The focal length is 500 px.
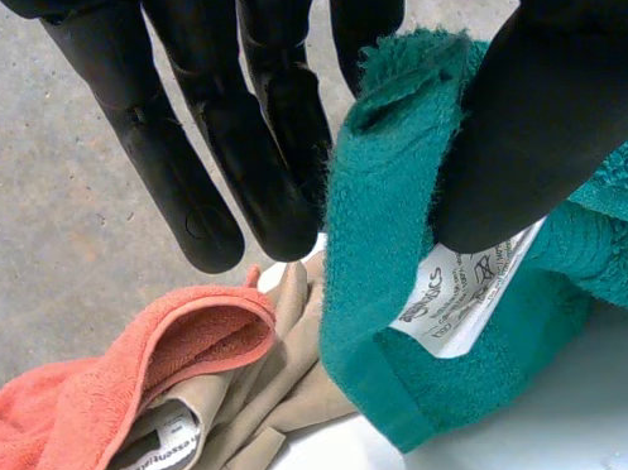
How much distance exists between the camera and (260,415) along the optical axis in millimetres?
289

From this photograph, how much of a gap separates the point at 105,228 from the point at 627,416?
0.56 metres

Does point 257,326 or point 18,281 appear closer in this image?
point 257,326

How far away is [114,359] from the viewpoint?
0.854 feet

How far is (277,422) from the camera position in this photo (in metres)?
0.29

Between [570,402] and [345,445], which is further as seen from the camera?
[345,445]

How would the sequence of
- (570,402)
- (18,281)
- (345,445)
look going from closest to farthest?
(570,402) < (345,445) < (18,281)

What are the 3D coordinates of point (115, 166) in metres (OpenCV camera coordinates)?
(-0.228, -0.079, 0.595)

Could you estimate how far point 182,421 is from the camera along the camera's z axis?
27.4 cm

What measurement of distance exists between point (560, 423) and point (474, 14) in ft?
2.25

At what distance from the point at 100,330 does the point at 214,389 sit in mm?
397

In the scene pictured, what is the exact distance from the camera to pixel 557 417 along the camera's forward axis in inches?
8.38

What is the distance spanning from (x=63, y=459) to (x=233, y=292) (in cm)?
12.2

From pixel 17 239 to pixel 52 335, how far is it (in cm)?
11.6

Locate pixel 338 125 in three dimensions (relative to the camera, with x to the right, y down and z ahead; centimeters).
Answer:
(3.4, -14.9, 68.8)

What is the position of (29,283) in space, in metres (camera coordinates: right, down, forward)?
(-0.320, 0.056, 0.577)

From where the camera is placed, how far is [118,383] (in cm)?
25.5

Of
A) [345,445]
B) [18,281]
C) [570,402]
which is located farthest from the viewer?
[18,281]

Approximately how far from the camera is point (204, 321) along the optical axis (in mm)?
269

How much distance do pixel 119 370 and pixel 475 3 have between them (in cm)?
72.1

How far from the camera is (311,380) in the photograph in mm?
302

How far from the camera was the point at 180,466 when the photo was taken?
0.25m
